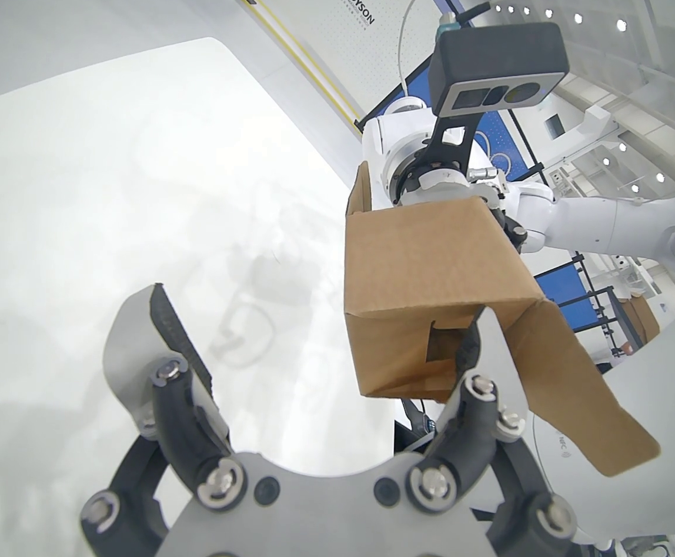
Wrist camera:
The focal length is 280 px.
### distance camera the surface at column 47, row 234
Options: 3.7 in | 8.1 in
8.1 in

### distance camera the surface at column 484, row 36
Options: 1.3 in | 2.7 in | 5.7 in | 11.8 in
5.7 in

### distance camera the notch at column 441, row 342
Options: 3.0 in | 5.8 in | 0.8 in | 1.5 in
5.8 in

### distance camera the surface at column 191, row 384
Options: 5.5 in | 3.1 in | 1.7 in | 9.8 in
3.1 in

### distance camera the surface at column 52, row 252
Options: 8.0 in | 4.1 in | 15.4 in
8.0 in

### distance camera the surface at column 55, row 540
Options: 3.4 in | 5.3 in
5.3 in

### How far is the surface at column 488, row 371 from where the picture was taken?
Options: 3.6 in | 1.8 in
3.6 in

